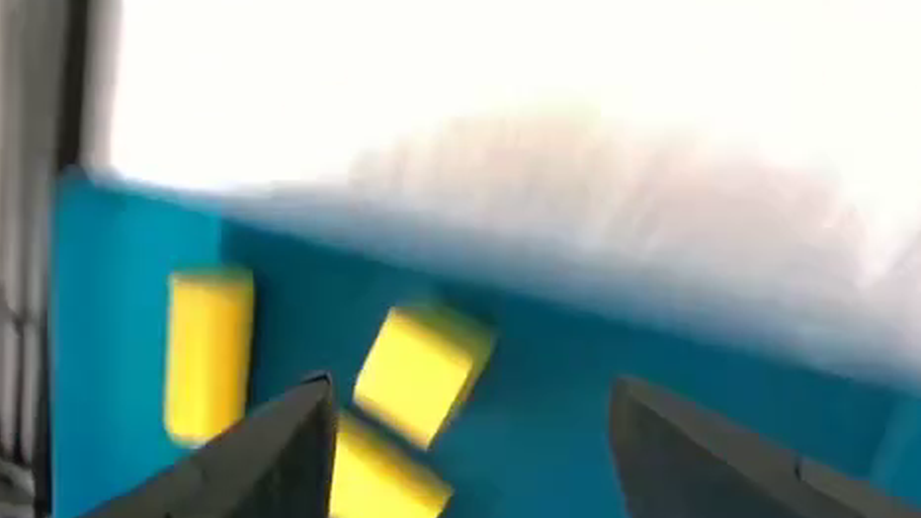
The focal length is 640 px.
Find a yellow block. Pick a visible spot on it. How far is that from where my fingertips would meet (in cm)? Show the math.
Where the fingertips would meet: pixel (476, 401), depth ≈ 11.0 cm
Yellow block: pixel (210, 299), depth ≈ 24.1 cm
Forward = object depth − fingertip depth = 24.1 − 11.0 = 13.1 cm
Right of the fingertips ≈ -8.8 cm
Down from the fingertips ≈ -1.5 cm
Distance = √(forward² + right² + down²) = √(13.1² + (-8.8)² + (-1.5)²) = 15.9 cm
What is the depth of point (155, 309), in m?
0.28
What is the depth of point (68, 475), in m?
0.32
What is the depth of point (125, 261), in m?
0.28
